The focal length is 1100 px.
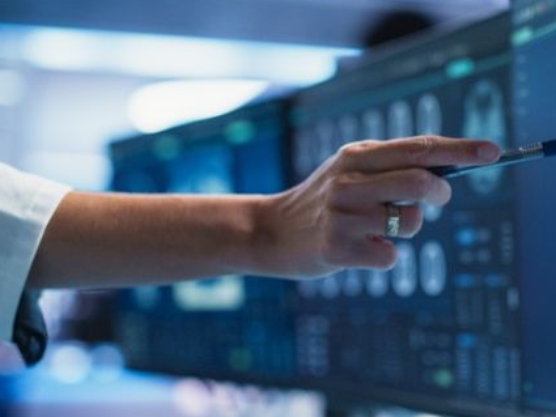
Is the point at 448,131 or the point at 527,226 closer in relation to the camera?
the point at 527,226

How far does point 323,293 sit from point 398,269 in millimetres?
207

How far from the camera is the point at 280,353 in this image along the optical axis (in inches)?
62.9

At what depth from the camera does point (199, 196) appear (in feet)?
3.31

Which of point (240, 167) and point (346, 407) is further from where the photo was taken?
point (240, 167)

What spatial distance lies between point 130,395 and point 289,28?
2017 millimetres

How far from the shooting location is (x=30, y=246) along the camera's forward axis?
99cm

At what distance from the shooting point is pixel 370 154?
0.88 m

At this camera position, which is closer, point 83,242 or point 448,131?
point 83,242

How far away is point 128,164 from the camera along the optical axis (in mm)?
2106

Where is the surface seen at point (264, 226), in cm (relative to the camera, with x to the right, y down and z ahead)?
(-1, 2, 98)

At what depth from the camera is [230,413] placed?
2.12 m

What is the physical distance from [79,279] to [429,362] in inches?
16.7

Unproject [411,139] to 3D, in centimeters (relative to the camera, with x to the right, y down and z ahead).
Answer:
(10, -5, 86)

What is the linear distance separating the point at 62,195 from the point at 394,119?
0.49m

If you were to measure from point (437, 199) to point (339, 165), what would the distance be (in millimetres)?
86

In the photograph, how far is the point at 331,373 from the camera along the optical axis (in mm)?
1467

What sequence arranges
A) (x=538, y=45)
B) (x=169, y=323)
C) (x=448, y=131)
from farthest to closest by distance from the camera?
(x=169, y=323), (x=448, y=131), (x=538, y=45)

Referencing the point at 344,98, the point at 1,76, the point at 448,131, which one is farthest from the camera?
the point at 1,76

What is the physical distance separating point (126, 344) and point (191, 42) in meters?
2.75

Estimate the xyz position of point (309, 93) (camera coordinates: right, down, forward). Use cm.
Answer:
(5, -16, 156)

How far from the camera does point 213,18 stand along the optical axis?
444cm

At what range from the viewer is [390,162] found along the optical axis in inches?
34.1
